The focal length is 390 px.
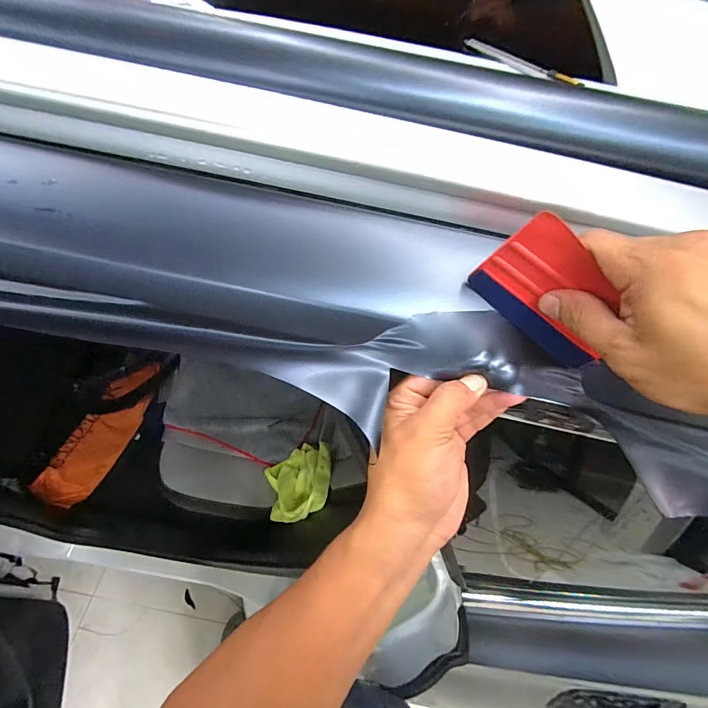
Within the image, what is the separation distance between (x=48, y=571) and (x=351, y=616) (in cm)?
164.8

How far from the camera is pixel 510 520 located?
1.748m

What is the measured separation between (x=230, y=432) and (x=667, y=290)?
1.124 m

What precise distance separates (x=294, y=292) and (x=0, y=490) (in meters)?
1.043

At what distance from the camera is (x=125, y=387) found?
4.735ft

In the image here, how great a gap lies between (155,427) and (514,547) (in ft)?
5.309

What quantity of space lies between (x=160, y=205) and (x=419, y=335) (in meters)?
0.325

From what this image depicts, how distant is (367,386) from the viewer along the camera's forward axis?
0.252 m

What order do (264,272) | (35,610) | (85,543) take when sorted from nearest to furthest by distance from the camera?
(264,272), (35,610), (85,543)

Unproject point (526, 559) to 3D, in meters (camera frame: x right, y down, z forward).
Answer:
(0.789, 0.939, 1.766)

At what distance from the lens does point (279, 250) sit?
49.7 cm

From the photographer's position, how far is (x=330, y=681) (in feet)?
0.773

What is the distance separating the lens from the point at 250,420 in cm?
117.3

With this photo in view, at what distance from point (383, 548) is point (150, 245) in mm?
383

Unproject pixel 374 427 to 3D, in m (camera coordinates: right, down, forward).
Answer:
(0.012, 0.045, 0.236)

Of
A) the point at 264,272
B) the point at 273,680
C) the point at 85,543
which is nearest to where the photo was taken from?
the point at 273,680

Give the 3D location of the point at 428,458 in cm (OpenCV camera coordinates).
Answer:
(4.3, 6.1, 22.6)

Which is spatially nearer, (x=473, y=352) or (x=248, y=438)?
(x=473, y=352)

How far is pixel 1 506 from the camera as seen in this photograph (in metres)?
1.002

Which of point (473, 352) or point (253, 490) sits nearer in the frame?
point (473, 352)

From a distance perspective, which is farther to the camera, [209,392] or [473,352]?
[209,392]

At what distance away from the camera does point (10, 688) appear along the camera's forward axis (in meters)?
0.850

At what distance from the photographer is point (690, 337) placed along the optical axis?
0.170 m
